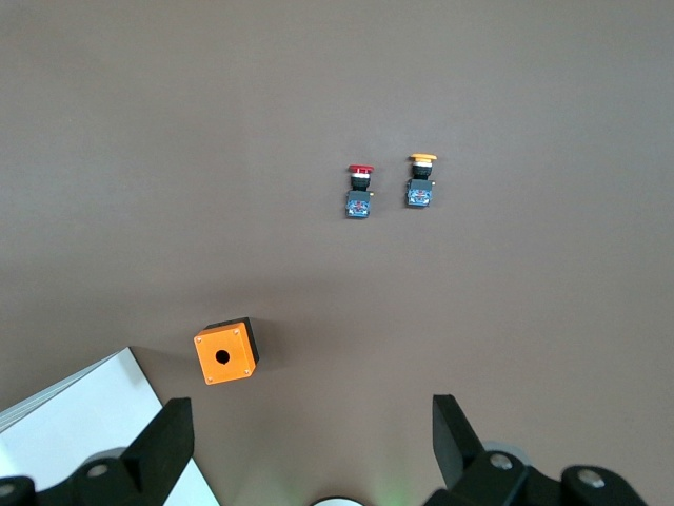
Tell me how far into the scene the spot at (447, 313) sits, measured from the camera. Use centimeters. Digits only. 65.6
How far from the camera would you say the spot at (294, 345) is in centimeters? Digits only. 67.0
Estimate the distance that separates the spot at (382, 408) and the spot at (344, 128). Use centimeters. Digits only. 45.9
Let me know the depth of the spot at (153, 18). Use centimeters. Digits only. 60.6
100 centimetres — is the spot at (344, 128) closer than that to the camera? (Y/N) Y
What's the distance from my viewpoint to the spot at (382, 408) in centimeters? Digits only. 68.1
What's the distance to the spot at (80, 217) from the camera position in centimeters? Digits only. 65.0
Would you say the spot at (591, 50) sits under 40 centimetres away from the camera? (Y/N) N
